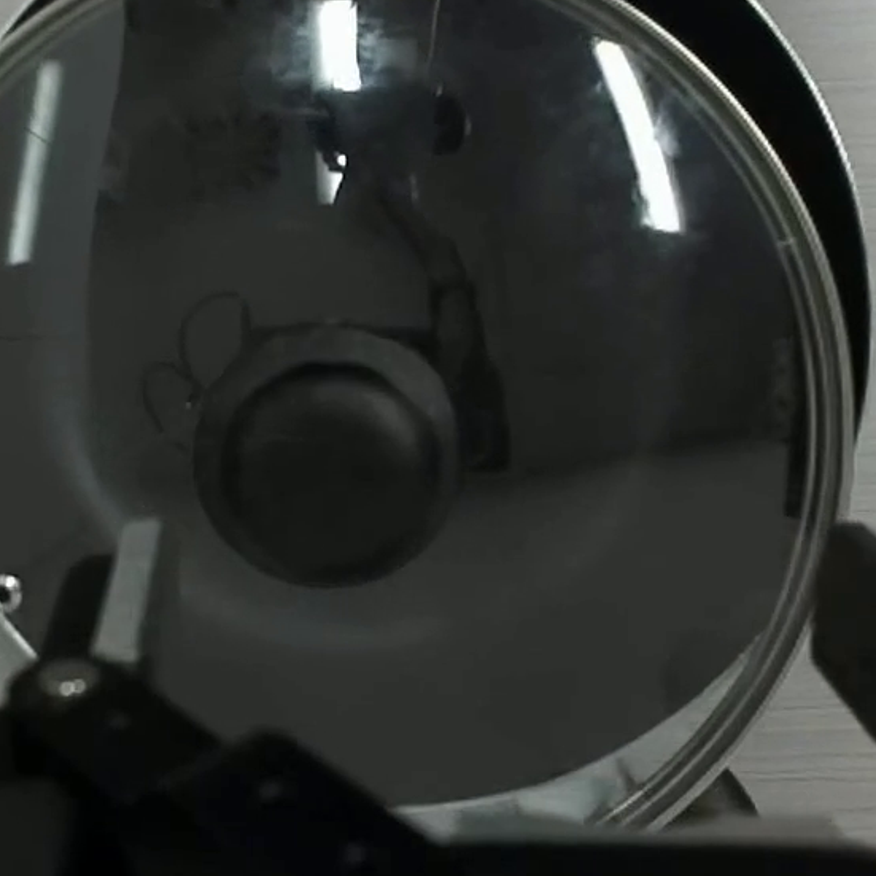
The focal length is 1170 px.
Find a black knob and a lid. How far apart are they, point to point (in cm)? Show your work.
Black knob: pixel (325, 438), depth ≈ 23.9 cm
Lid: pixel (395, 430), depth ≈ 23.8 cm
Difference in the image plane ≈ 1.4 cm
Depth difference = 23.9 - 23.8 = 0.1 cm
Straight-line distance = √(difference in the image plane² + depth difference²) = √(1.4² + 0.1²) = 1.4 cm
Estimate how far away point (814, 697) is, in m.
0.400
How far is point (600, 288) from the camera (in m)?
0.276
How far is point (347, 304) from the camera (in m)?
0.276
